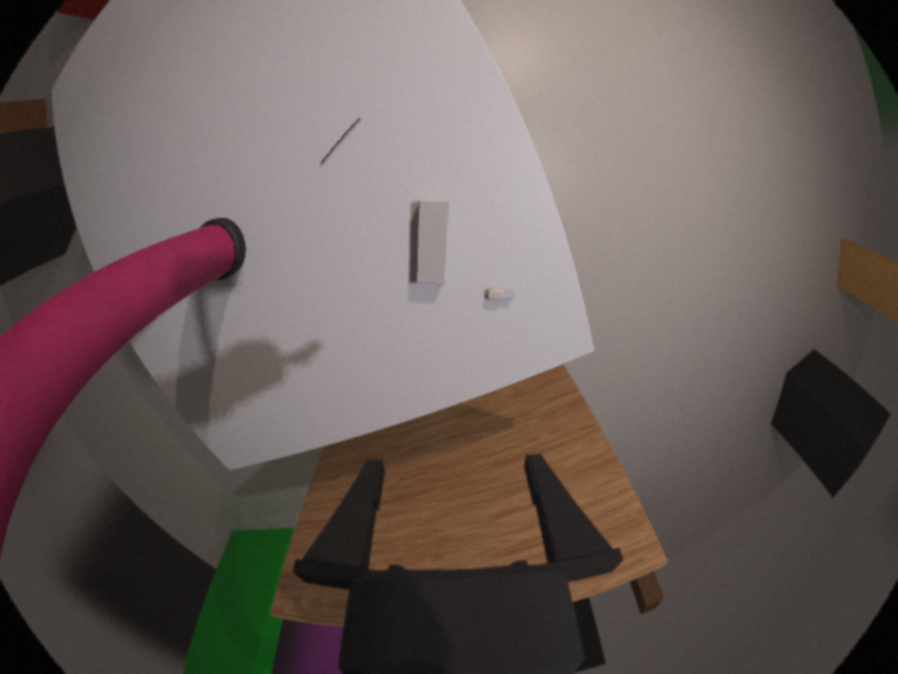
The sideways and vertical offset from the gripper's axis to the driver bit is 13 centimetres to the left and 17 centimetres up.
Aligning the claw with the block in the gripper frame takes 2 centimetres to the left and 4 centimetres up.
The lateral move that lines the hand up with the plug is 7 centimetres to the right.
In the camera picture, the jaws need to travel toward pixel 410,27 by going up.
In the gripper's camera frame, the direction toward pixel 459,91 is up.
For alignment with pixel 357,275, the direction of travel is left.
